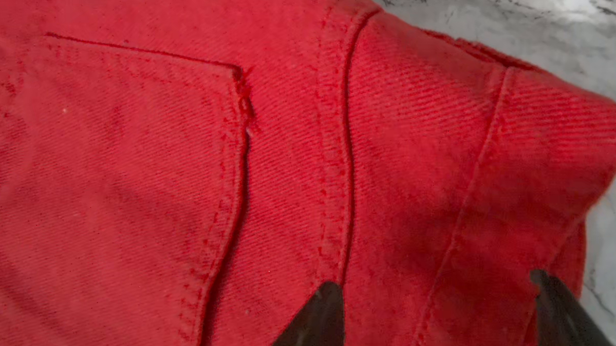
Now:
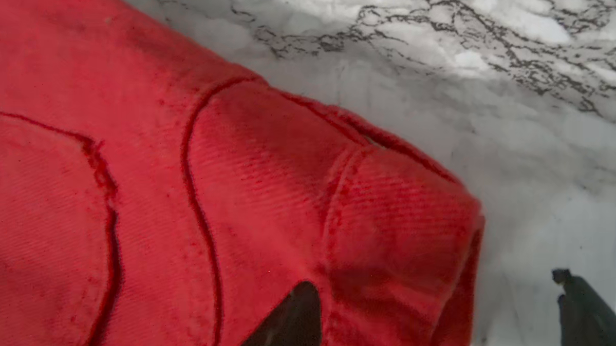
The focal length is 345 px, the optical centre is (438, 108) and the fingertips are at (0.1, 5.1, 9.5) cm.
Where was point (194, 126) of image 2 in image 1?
[357, 44]
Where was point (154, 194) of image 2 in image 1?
[300, 117]
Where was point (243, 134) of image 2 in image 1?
[405, 51]
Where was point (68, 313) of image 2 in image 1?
[201, 236]
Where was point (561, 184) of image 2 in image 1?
out of view
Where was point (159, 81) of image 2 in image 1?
[317, 5]
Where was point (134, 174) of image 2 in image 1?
[283, 98]
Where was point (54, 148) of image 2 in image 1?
[197, 78]
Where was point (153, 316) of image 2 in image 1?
[281, 240]
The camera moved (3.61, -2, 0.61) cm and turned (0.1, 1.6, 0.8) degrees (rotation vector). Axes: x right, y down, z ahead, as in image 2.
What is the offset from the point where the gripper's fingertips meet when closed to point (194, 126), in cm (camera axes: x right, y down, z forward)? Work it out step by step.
Match in image 1: (357, 44)
Lens distortion: small
Without the rotation = (357, 44) rotated by (-0.1, -1.6, -0.8) degrees = (346, 45)
Disparity in x = 346 − 194 = 152 px
Pixels from centre = 346 − 438 = -92 px
Depth = (focal length × move right − pixels from centre × move ahead) / disparity = (345 × 3.61 − (-92) × 0.61) / 152 = (1245.45 − (-56.12)) / 152 = 1301.57 / 152 = 8.6 cm
Right of the camera = (x − centre x) × depth / focal length = (194 − 438) × 8.6 / 345 = -6.1 cm
Down from the camera = (y − centre y) × depth / focal length = (126 − 108) × 8.6 / 345 = 0.4 cm
Offset = (right, down, depth) − fingertips = (-6.1, 0.4, 8.6) − (0.1, 5.1, 9.5) = (-6.2, -4.7, -0.9) cm
Would the fingertips close on that exact spot? no
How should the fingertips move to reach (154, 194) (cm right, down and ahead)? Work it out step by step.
Match in image 1: (300, 117)
Lens distortion: small
Without the rotation = (300, 117) rotated by (-0.1, -1.6, -0.8) degrees = (289, 120)
Disparity in x = 289 − 154 = 135 px
Pixels from centre = 289 − 438 = -149 px
Depth = (focal length × move right − pixels from centre × move ahead) / disparity = (345 × 3.61 − (-149) × 0.61) / 135 = (1245.45 − (-90.89)) / 135 = 1336.34 / 135 = 9.9 cm
Right of the camera ≈ -8.2 cm
Down from the camera ≈ 2.3 cm
Offset = (right, down, depth) − fingertips = (-8.2, 2.3, 9.9) − (0.1, 5.1, 9.5) = (-8.3, -2.8, 0.4) cm
Would the fingertips close on that exact spot? no
